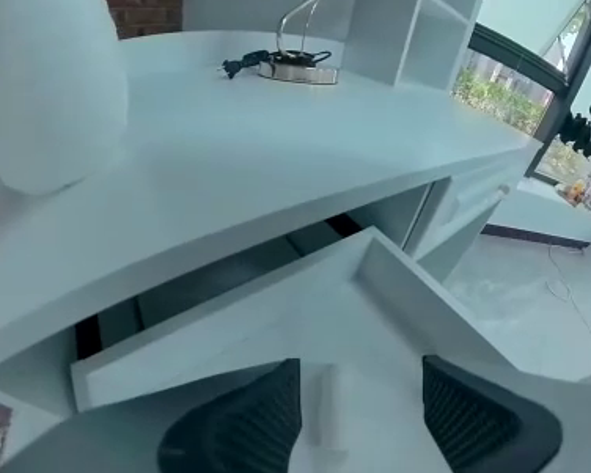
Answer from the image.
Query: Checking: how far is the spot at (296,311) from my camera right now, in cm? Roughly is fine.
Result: 29 cm
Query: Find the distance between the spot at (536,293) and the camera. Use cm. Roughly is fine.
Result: 92 cm
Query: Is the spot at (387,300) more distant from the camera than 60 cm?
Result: Nope
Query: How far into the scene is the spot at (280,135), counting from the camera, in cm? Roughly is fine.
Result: 18 cm
